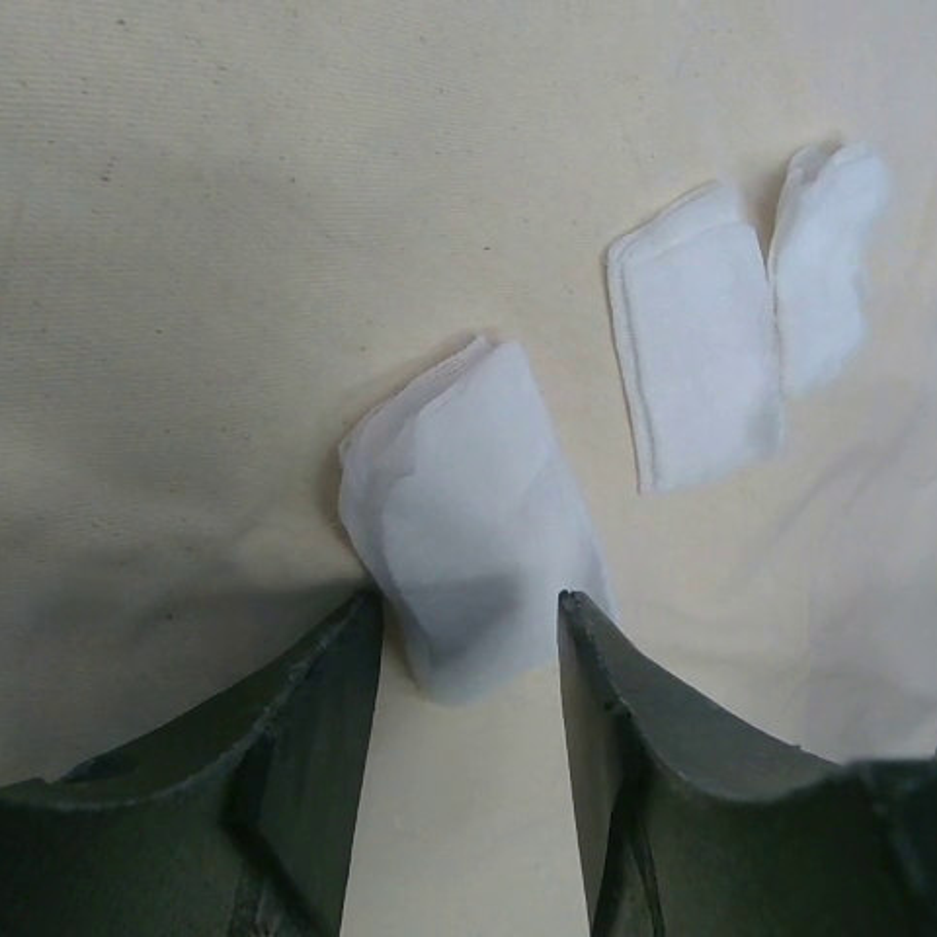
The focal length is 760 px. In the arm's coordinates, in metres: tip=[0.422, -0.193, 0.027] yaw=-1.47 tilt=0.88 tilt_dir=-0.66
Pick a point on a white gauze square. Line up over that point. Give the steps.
White gauze square: pixel (461, 498)
Spot straight below the gripper: (446, 589)
Offset right in the image: about 0.004 m
Offset up in the image: about 0.018 m
Image right, in the arm's axes = (cos(yaw), sin(yaw)) = (cos(-1.47), sin(-1.47)) = (0.101, -0.995)
Image up, in the arm's axes = (-sin(yaw), cos(yaw)) = (0.995, 0.101)
Move = offset right * image right + offset up * image up = 0.004 * (0.101, -0.995) + 0.018 * (0.995, 0.101) = (0.018, -0.002) m
New position = tip + move = (0.422, -0.193) + (0.018, -0.002) = (0.440, -0.195) m
Distance to move = sqrt(0.018^2 + (-0.002)^2) = 0.018 m
Lined up before the move (within 0.02 m)? 0.018 < 0.02, so yes
